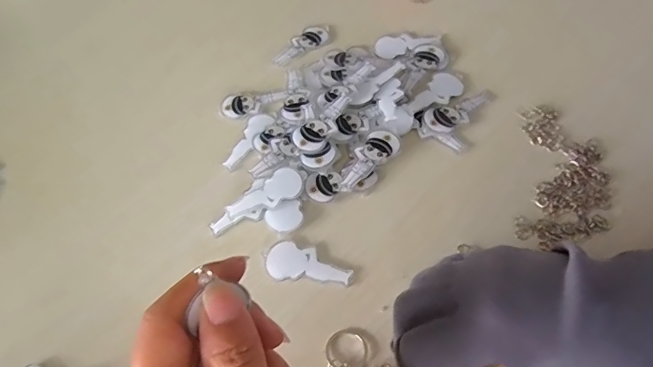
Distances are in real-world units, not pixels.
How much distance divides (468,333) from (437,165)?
0.499 feet

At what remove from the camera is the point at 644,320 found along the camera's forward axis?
17.9cm

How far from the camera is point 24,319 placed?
29.9 cm

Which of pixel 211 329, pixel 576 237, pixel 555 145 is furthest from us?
pixel 555 145

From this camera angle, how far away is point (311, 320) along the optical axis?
27.0 centimetres

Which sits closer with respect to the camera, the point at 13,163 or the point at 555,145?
the point at 555,145

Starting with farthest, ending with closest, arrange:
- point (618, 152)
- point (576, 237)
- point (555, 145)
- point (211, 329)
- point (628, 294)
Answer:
point (618, 152)
point (555, 145)
point (576, 237)
point (628, 294)
point (211, 329)

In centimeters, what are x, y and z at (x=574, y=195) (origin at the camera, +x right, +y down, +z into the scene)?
(16.4, 0.8, 29.2)

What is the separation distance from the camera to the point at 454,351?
7.46 inches

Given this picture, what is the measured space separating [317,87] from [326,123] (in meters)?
0.047

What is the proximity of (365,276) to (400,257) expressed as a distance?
2.7 centimetres

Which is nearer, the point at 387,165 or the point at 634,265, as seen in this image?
the point at 634,265

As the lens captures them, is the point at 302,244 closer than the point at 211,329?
No

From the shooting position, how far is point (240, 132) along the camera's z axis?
0.354m

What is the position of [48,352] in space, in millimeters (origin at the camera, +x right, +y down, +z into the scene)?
(-176, 107, 279)

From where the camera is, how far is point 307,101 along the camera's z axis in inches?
13.80

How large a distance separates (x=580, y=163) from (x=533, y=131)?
0.040 meters

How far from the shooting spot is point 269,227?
302 mm

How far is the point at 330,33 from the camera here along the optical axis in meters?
0.404

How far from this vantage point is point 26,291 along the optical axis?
1.023ft

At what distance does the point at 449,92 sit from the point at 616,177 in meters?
0.129

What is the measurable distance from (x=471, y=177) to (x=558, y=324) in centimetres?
14.5

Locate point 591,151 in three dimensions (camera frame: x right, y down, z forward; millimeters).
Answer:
(184, -22, 306)
